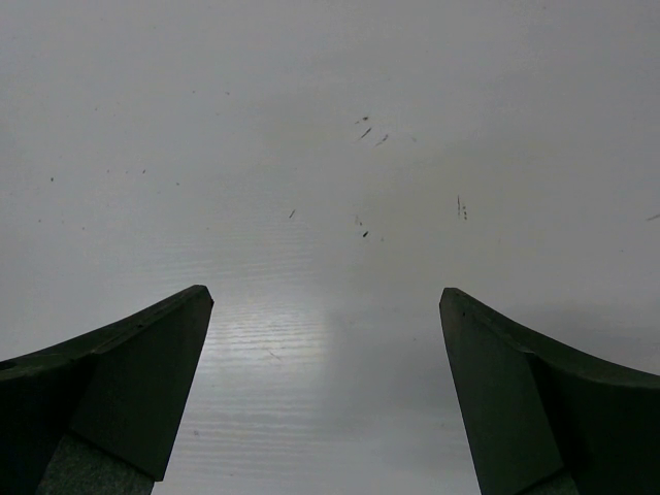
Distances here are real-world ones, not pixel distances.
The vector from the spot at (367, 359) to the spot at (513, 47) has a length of 24.7cm.
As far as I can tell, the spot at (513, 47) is 29.5cm from the camera.
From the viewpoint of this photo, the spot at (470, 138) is 28.4cm away.
